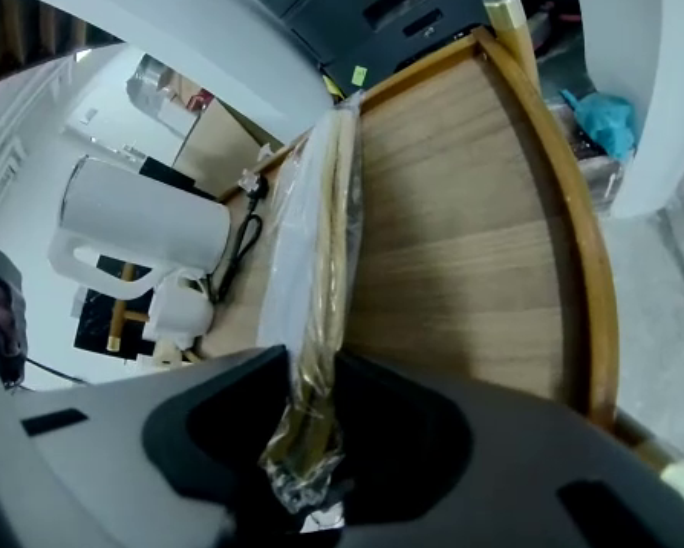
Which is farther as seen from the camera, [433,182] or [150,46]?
[150,46]

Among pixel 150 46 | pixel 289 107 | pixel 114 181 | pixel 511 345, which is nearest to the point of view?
pixel 511 345

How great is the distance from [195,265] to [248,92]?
47.5cm

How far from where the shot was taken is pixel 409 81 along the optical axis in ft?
0.509

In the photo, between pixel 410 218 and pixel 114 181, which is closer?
pixel 410 218

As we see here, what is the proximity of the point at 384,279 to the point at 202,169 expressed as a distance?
87.6 centimetres

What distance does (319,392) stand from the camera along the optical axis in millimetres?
106

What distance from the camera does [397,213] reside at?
0.152 m

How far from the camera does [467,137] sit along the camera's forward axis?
0.125 m

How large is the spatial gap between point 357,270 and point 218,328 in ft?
0.785

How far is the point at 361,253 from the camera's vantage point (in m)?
0.165

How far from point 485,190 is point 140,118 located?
3.737 m

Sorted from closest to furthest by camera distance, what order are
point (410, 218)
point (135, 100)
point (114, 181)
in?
point (410, 218) → point (114, 181) → point (135, 100)

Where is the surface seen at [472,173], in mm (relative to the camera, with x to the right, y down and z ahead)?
(78, -56, 121)

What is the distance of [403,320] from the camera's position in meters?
0.135

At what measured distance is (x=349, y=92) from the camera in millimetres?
573

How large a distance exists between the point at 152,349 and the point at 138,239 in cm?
34.6

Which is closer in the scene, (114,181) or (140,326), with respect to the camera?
(114,181)

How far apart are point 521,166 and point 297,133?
0.655 meters

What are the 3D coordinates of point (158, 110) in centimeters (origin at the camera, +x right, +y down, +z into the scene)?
(-109.2, -95.7, 91.4)

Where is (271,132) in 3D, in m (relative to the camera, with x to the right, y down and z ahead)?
(-0.206, -0.423, 0.592)

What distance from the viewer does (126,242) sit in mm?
245

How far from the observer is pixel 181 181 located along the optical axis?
1.681 ft
